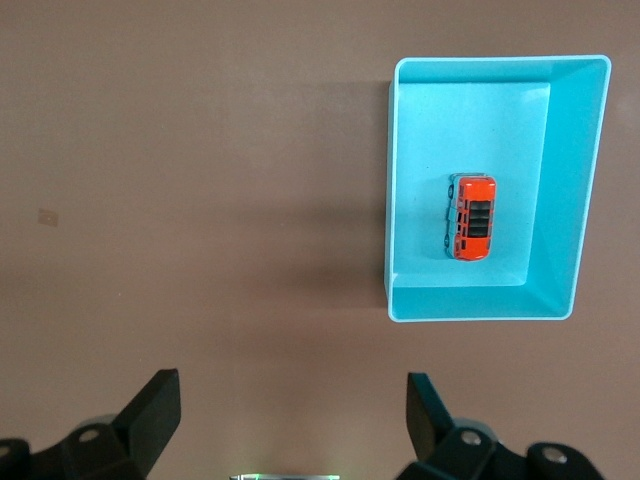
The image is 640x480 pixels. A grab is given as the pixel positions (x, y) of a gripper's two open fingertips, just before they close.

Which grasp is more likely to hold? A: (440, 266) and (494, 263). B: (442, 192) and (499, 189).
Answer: B

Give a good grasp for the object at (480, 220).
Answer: [[440, 212], [495, 210]]

